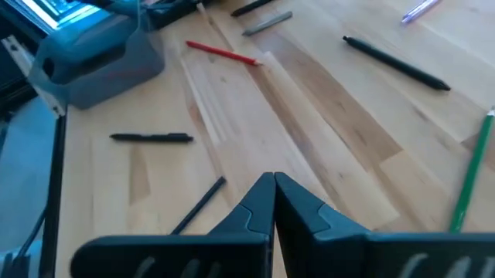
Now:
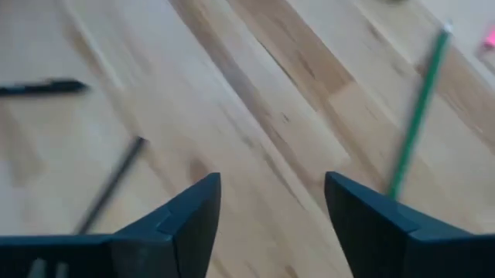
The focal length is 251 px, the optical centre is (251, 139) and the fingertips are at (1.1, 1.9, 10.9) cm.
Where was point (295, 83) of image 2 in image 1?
[351, 150]
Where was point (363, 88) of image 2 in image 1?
[411, 157]
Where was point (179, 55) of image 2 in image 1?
[262, 124]
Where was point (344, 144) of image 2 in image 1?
[393, 203]
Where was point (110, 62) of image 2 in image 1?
[212, 125]
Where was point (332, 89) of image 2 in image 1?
[383, 156]
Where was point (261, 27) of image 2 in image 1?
[326, 109]
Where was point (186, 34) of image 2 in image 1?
[269, 111]
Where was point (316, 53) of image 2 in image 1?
[370, 129]
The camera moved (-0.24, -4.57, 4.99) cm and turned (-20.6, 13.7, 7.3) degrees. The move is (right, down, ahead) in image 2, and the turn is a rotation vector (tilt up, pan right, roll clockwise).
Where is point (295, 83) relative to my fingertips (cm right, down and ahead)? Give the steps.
Match in image 1: (351, 150)
Lens distortion: small
Corrected for the turn = (351, 150) rotated by (20.6, -13.7, -7.3) degrees = (284, 50)
Parallax in y = 50 - 83 = -33 px
Pixels from centre = 50 - 139 = -89 px
Depth = (focal length · move down - pixels from centre · move ahead) / parallax = (251 · (-4.57) - (-89) · 4.99) / (-33) = (-1147.07 - (-444.11)) / (-33) = -702.96 / (-33) = 21.3 cm
Right of the camera = (x - centre x) · depth / focal length = (295 - 251) · 21.3 / 251 = 3.7 cm
Down from the camera = (y - centre y) · depth / focal length = (83 - 139) · 21.3 / 251 = -4.8 cm
From the fingertips = (right, down, depth) - fingertips = (3.7, -4.8, 21.3) - (1.1, 1.9, 10.9) = (2.6, -6.7, 10.4) cm
Between the fingers? no
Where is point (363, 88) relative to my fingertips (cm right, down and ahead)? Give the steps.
Match in image 1: (411, 157)
Lens distortion: small
Corrected for the turn = (411, 157) rotated by (20.6, -13.7, -7.3) degrees = (337, 52)
Parallax in y = 52 - 88 = -36 px
Pixels from centre = 52 - 139 = -87 px
Depth = (focal length · move down - pixels from centre · move ahead) / parallax = (251 · (-4.57) - (-87) · 4.99) / (-36) = (-1147.07 - (-434.13)) / (-36) = -712.94 / (-36) = 19.8 cm
Right of the camera = (x - centre x) · depth / focal length = (363 - 251) · 19.8 / 251 = 8.8 cm
Down from the camera = (y - centre y) · depth / focal length = (88 - 139) · 19.8 / 251 = -4.0 cm
From the fingertips = (right, down, depth) - fingertips = (8.8, -4.0, 19.8) - (1.1, 1.9, 10.9) = (7.7, -5.9, 8.9) cm
Between the fingers? no
